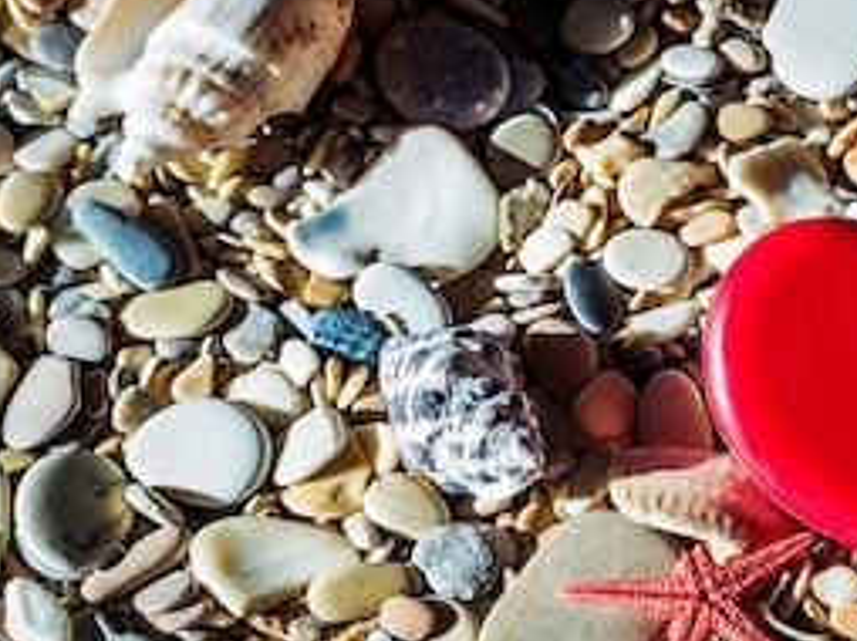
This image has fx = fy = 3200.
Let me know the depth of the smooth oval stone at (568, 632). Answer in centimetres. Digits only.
45
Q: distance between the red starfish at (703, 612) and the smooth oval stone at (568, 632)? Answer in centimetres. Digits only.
2
